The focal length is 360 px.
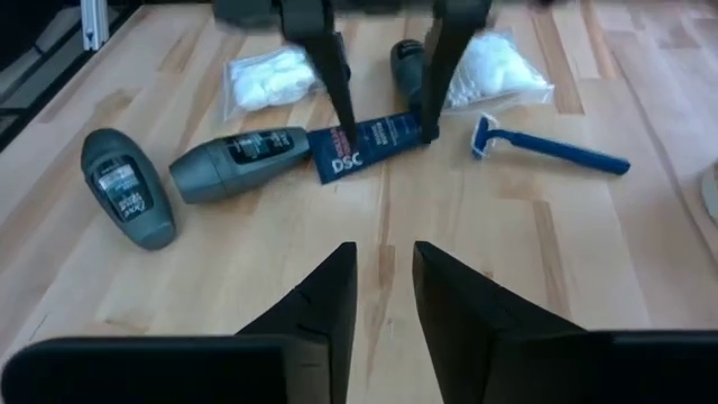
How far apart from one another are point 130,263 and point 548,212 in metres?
0.305

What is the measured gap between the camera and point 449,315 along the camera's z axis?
0.255ft

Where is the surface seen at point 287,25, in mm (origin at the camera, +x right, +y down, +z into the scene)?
(-36, -92, 192)

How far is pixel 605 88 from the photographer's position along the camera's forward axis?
333 millimetres

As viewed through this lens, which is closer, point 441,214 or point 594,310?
point 594,310

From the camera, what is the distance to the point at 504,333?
5.9cm

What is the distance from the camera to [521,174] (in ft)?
0.931

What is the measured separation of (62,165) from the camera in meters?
0.332

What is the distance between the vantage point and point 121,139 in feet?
0.940

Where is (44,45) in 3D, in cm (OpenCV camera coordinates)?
(-184.7, -90.8, 213.8)

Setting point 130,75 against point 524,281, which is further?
point 130,75

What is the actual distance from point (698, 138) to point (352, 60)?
0.313 metres

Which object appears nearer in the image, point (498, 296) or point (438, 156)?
point (498, 296)

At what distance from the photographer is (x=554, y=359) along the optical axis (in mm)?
45

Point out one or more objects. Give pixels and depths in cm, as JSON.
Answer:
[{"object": "blue DSC tube", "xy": [365, 144], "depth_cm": 29.2}, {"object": "blue razor", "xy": [550, 148], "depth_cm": 28.1}]

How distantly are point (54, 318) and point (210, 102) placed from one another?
0.735ft

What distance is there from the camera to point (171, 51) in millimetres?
432

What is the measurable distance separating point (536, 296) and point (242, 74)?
31.8 centimetres
